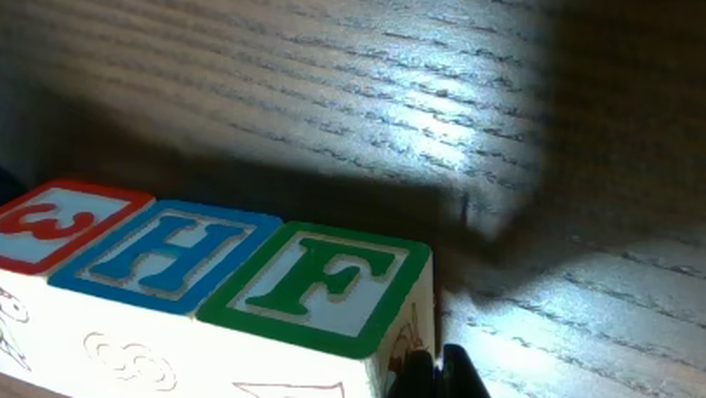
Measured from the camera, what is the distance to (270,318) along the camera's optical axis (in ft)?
0.301

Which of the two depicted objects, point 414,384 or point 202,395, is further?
point 202,395

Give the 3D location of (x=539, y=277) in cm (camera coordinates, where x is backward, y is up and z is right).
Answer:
(-9.4, -1.3, 3.2)

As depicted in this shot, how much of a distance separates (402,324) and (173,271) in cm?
4.2

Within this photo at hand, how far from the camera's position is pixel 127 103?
0.114 metres

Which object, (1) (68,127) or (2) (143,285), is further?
(1) (68,127)

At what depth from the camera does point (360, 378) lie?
8.5 centimetres

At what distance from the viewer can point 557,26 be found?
7.3 centimetres

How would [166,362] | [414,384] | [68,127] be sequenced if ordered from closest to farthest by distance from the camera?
[414,384] → [166,362] → [68,127]

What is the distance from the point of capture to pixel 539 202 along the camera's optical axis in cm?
8.7

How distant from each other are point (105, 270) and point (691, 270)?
10.0 cm

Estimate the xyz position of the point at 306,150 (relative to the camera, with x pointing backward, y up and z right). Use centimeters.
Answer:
(-10.2, 0.9, -0.8)

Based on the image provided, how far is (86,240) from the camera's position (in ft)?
0.376

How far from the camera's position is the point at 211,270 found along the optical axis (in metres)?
0.103

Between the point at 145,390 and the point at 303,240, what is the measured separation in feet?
0.135

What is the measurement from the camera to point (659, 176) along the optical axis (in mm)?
77

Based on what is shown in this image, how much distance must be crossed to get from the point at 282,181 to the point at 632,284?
2.52 inches

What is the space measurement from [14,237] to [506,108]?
0.318ft

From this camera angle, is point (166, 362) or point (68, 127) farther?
point (68, 127)

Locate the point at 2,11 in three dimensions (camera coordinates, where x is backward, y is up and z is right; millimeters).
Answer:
(-116, 36, -67)

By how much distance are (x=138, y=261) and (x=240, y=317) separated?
0.087ft

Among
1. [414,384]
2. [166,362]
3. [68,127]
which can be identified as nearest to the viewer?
[414,384]

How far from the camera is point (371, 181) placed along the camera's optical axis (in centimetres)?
9.9
